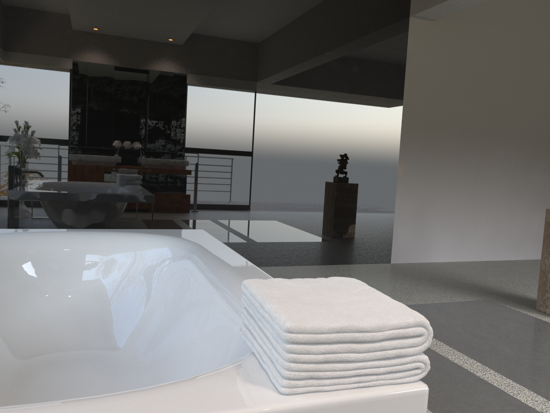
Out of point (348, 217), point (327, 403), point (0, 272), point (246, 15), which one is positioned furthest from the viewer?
point (348, 217)

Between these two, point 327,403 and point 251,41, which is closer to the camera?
point 327,403

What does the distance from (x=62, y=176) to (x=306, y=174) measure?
196 centimetres

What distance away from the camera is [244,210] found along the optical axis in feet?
13.2

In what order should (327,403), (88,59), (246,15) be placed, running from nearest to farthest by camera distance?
(327,403)
(88,59)
(246,15)

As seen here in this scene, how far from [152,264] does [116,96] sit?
1.77 metres

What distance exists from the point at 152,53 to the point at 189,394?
328 cm

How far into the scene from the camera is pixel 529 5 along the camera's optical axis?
490 cm

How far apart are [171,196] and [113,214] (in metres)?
0.46

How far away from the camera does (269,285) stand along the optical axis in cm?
104

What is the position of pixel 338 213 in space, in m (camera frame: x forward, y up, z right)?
(4.33, -0.10, 0.57)

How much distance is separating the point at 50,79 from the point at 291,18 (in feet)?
6.44

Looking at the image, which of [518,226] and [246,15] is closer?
[246,15]

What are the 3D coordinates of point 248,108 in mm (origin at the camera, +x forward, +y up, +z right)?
(3940, 767, -216)

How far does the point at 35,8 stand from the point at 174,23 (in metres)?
0.96

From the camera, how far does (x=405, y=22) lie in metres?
4.39

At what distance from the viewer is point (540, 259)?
529cm

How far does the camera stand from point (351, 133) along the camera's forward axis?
14.1ft

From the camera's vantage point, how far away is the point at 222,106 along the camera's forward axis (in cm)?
386

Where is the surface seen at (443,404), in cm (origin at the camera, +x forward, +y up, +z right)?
(186, -79, 66)

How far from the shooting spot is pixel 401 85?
14.6 ft

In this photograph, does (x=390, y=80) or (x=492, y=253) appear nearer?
(x=390, y=80)

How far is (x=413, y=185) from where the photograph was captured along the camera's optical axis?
15.1ft
